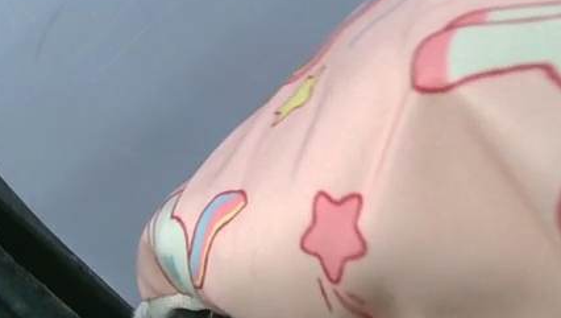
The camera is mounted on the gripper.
Estimate depth: point (x=73, y=221).
0.489m
Estimate depth: point (x=236, y=53).
0.438m
Estimate depth: point (x=53, y=267).
0.128m
Estimate depth: point (x=235, y=41).
0.435m
